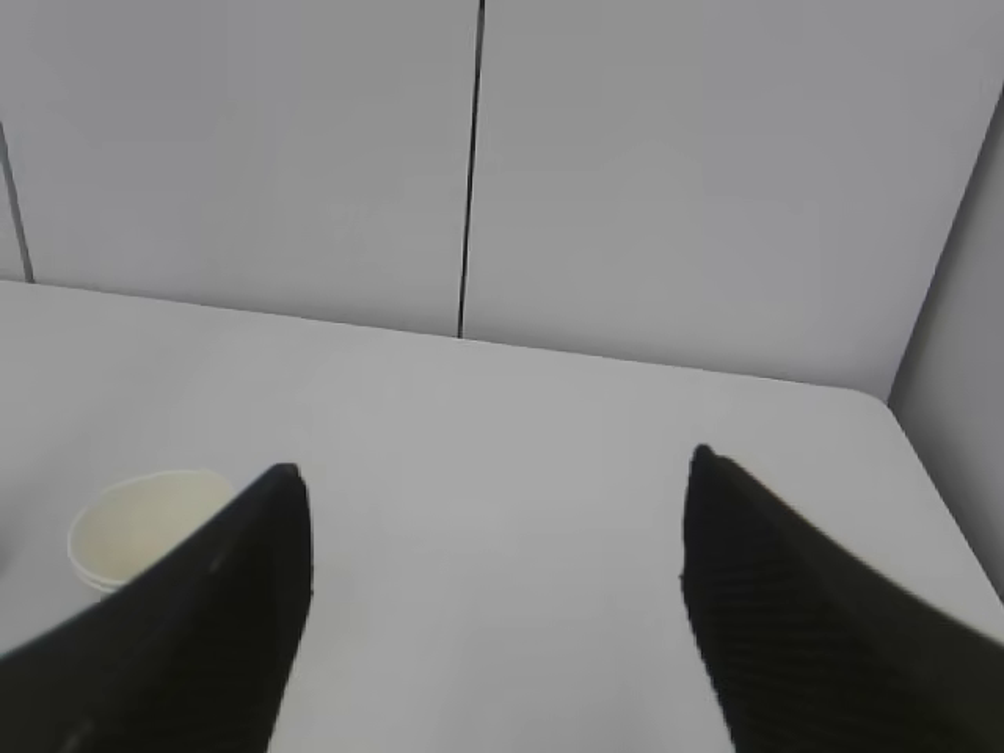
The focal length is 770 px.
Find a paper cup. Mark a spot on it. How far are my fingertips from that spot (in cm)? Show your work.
Where the fingertips would meet: at (498, 509), depth ≈ 12.1 cm
Paper cup: at (140, 526), depth ≈ 36.9 cm
Forward = object depth − fingertip depth = 36.9 − 12.1 = 24.8 cm
Right of the fingertips ≈ -17.2 cm
Down from the fingertips ≈ 5.9 cm
Distance = √(forward² + right² + down²) = √(24.8² + (-17.2)² + 5.9²) = 30.8 cm
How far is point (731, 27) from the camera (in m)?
0.571
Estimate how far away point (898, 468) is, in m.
0.591
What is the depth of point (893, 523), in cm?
53.4
